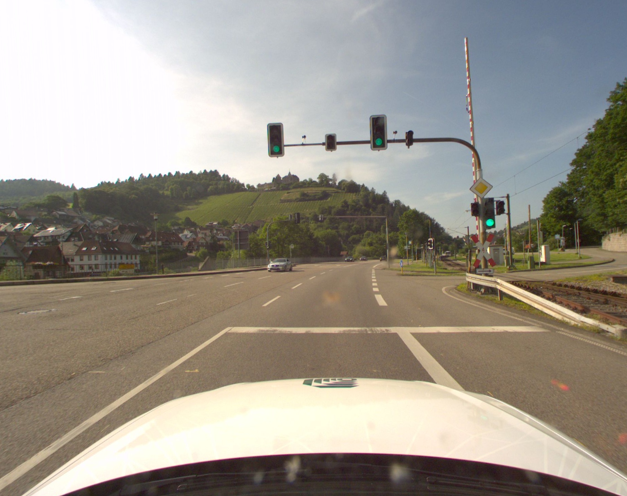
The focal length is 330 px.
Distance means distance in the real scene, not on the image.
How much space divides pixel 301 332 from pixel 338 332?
2.41 ft

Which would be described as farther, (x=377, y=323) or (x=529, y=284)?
(x=529, y=284)

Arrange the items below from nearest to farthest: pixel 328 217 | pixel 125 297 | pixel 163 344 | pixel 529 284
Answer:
pixel 163 344 < pixel 125 297 < pixel 529 284 < pixel 328 217

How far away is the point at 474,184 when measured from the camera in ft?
41.0

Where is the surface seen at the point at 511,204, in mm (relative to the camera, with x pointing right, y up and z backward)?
(19667, 4224, -31985)

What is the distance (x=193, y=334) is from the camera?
257 inches

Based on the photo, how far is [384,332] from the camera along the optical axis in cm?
649

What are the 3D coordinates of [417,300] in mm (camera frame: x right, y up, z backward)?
(3616, -1803, -11213)

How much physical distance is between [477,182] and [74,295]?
1610cm

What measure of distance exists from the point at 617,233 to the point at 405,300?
65.4m

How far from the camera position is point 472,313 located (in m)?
8.64

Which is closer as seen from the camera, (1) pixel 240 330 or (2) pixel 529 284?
(1) pixel 240 330

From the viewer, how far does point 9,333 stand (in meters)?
6.70

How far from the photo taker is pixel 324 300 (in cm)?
1156

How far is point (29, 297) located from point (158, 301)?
5.40m

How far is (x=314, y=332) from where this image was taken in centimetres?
664

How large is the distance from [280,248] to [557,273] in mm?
54532

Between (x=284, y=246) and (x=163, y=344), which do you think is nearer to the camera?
(x=163, y=344)

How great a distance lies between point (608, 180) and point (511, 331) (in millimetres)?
68521

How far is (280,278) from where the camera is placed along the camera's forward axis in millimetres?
23002

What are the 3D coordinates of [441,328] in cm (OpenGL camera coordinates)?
(267, -166, -671)

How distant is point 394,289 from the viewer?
15203 millimetres

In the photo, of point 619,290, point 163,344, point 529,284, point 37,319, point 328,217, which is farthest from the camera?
point 328,217
